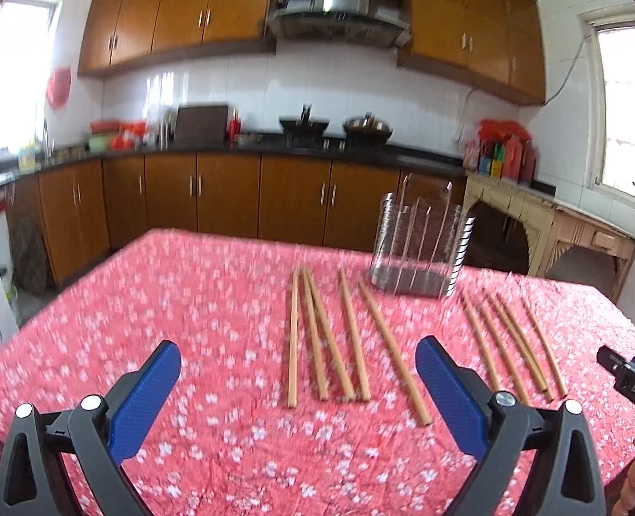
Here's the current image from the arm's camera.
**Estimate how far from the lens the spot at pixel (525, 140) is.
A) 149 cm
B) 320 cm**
A

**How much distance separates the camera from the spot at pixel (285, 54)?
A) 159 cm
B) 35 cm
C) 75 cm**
A

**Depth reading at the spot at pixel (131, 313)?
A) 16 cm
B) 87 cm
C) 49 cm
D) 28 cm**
D

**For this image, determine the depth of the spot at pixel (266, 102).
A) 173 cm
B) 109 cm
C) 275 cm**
A

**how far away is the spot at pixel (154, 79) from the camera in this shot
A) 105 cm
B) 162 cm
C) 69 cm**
B

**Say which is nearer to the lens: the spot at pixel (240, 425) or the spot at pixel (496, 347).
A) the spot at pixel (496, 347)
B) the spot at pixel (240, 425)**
B

